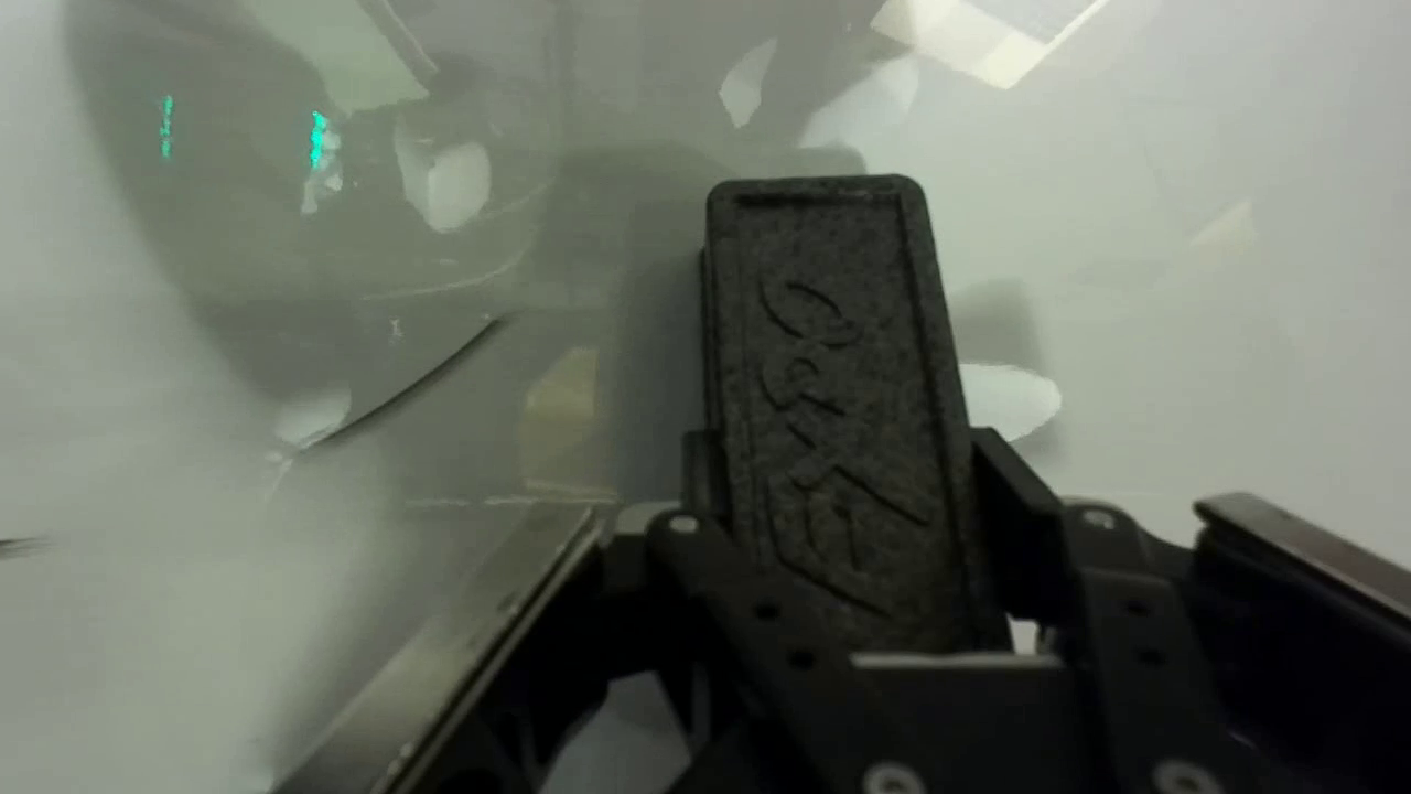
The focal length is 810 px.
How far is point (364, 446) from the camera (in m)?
0.18
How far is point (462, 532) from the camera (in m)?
0.18
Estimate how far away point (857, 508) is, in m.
0.14
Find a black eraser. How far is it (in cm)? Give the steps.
Location: (827, 330)
Edge pixels: (720, 441), (962, 398)
Size in the image = √((962 - 720)² + (441 - 398)²) = 246 px
Physical size ≈ 4.5 cm
Distance from the camera = focal length × physical size / size in the image = 810 × 4.5 / 246 = 14.8 cm
